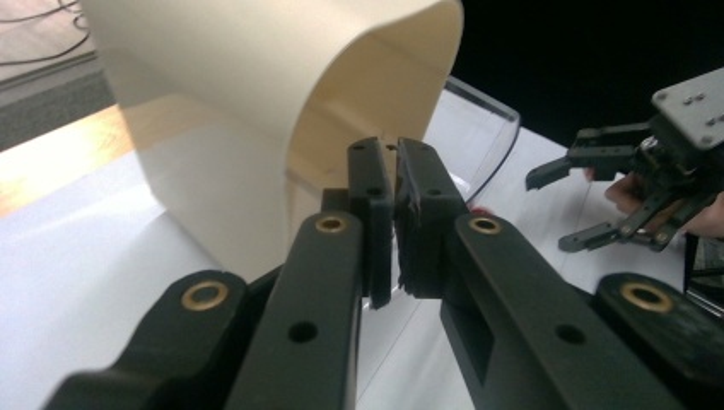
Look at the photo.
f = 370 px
Quick sanity check: pixel (668, 270) more than 860 mm out from the camera? Write 1 for yes and 0 for no.
0

Is distance camera to pixel (175, 135) smaller than 300 mm? Write 1 for yes and 0 for no.
1

Tell me by how much pixel (437, 388) is farther from the camera than pixel (347, 253). [mm] Tell me briefly.
Just about 186 mm.

Judging from the image, how far is pixel (347, 253) from pixel (149, 48) in mm? Tell me briefly.
I'd say 157 mm.

Which is nearer to the camera, would you say: pixel (280, 371) or pixel (149, 48)? Tell me briefly.
It's pixel (280, 371).

Q: distance between pixel (437, 388) and pixel (69, 221) in mm? Tell me briefly.
They're about 314 mm apart.

Can you measure pixel (175, 135) to pixel (280, 371) in mm? Tell me briefly.
Estimated: 188 mm.

